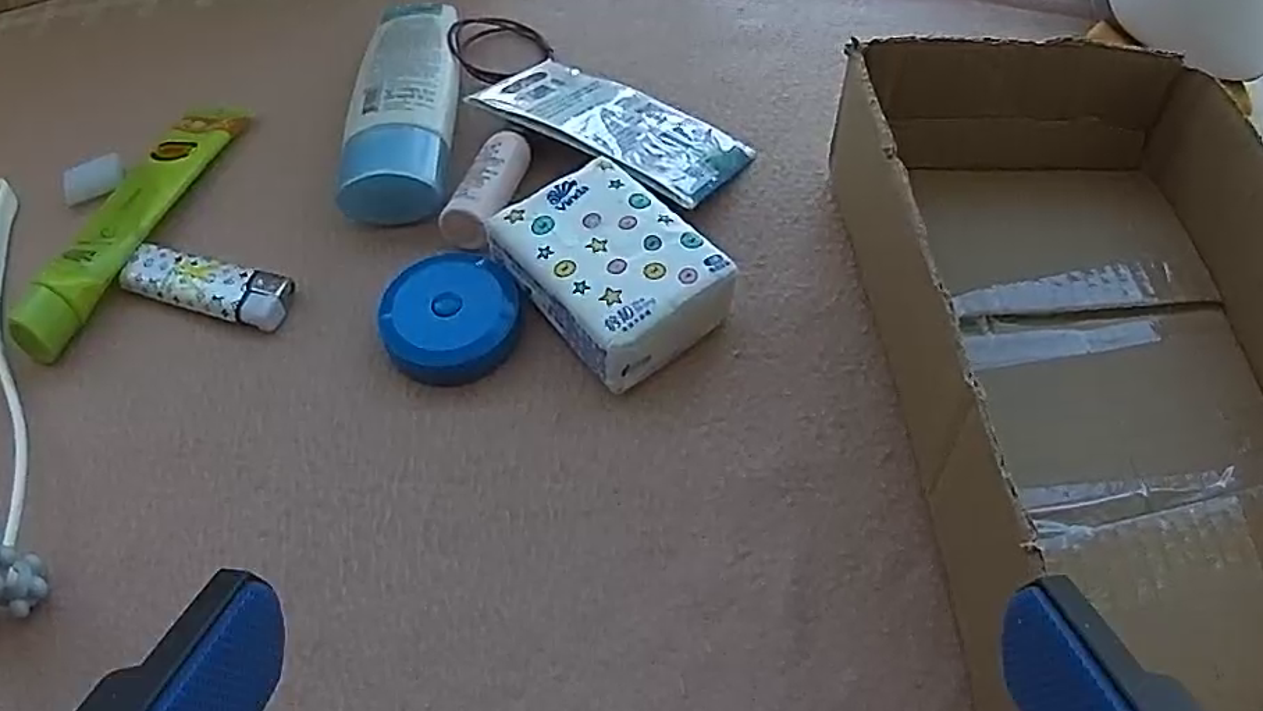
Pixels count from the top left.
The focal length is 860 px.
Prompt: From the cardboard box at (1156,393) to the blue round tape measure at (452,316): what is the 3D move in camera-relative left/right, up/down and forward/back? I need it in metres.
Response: 0.252 to the left, then 0.028 up, then 0.012 forward

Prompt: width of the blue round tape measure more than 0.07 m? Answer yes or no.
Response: no

